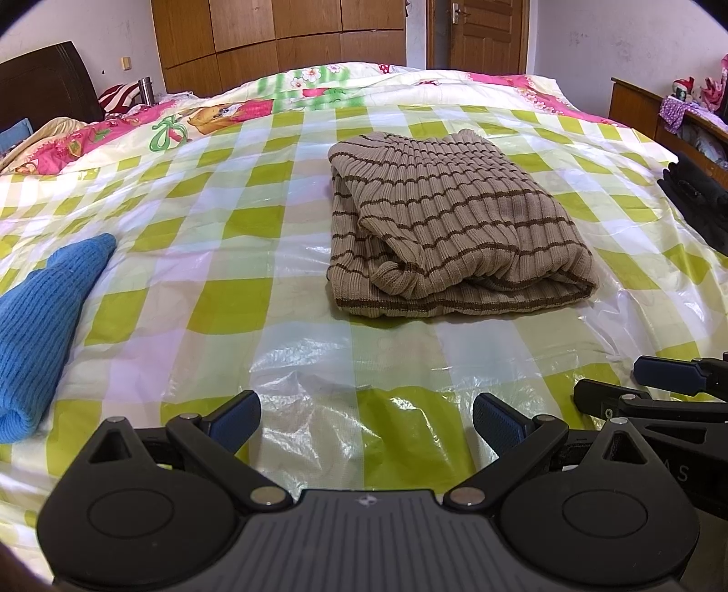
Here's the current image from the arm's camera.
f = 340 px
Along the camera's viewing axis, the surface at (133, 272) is 255 mm out.
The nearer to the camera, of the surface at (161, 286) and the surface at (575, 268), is the surface at (575, 268).
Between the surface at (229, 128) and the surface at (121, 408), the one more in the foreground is the surface at (121, 408).
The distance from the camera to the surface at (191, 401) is 167 mm.
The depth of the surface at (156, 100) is 1193 mm.
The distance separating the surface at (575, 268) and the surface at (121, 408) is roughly 314 mm.
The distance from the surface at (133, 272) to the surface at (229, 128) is 390 mm.
